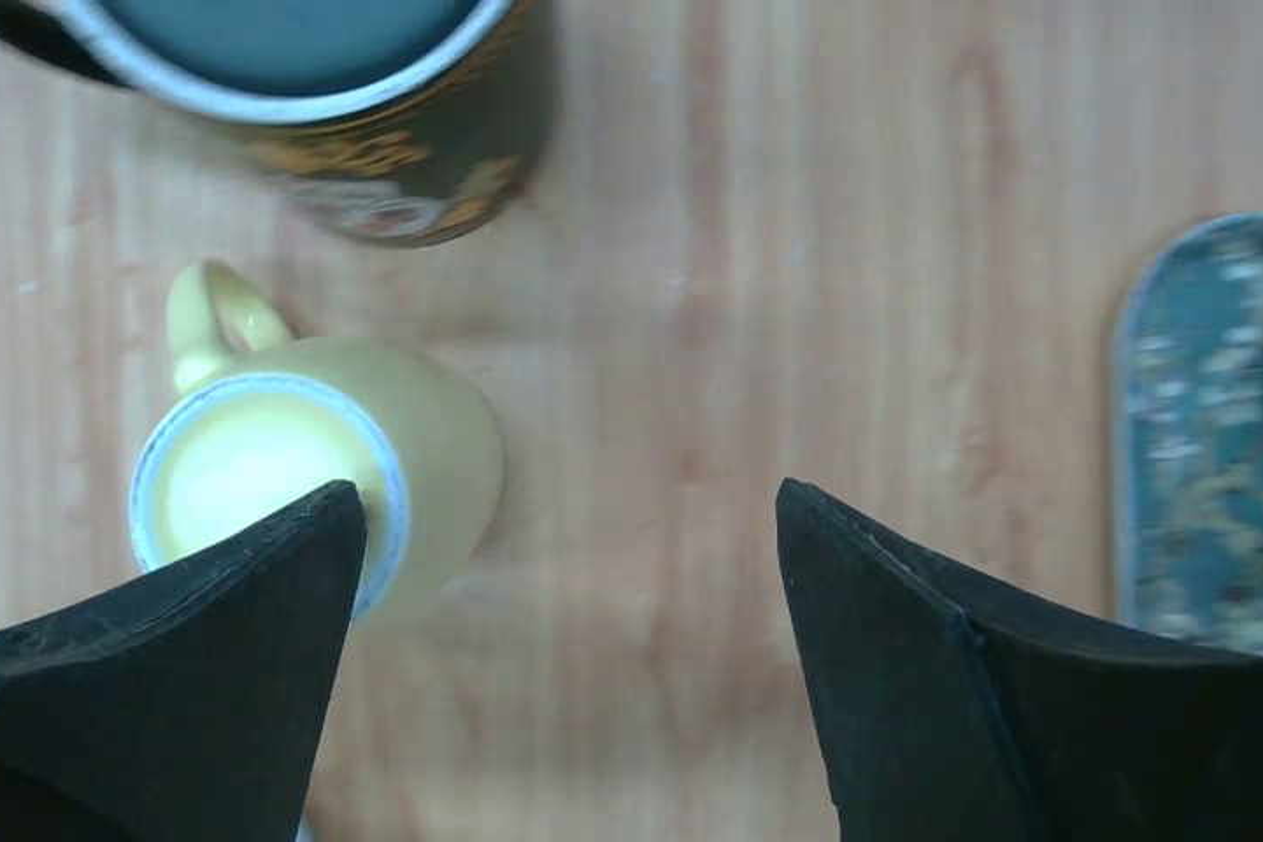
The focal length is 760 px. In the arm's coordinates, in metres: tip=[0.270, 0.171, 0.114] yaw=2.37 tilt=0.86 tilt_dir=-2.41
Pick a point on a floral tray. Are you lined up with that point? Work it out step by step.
Floral tray: pixel (1218, 446)
Spot straight below the gripper: (535, 465)
Gap right in the picture ≈ 0.231 m
Gap up in the picture ≈ 0.004 m
Picture right, in the arm's axes = (cos(yaw), sin(yaw)) = (cos(2.37), sin(2.37)) = (-0.717, 0.697)
Picture up, in the arm's axes = (-sin(yaw), cos(yaw)) = (-0.697, -0.717)
Move = gap right × picture right + gap up × picture up = 0.231 × (-0.717, 0.697) + 0.004 × (-0.697, -0.717) = (-0.168, 0.158) m
New position = tip + move = (0.270, 0.171) + (-0.168, 0.158) = (0.102, 0.329) m
Length of the move = √((-0.168)² + 0.158²) = 0.231 m
Lined up (within 0.02 m)? 0.231 ≥ 0.02, so no
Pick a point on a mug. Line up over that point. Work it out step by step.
Mug: pixel (314, 411)
Spot straight below the gripper: (535, 465)
Gap right in the picture ≈ -0.044 m
Gap up in the picture ≈ 0.019 m
Picture right, in the arm's axes = (cos(yaw), sin(yaw)) = (cos(2.37), sin(2.37)) = (-0.717, 0.697)
Picture up, in the arm's axes = (-sin(yaw), cos(yaw)) = (-0.697, -0.717)
Move = gap right × picture right + gap up × picture up = -0.044 × (-0.717, 0.697) + 0.019 × (-0.697, -0.717) = (0.018, -0.044) m
New position = tip + move = (0.270, 0.171) + (0.018, -0.044) = (0.288, 0.127) m
Length of the move = √(0.018² + (-0.044)²) = 0.048 m
Lined up before the move (within 0.02 m)? 0.048 ≥ 0.02, so no
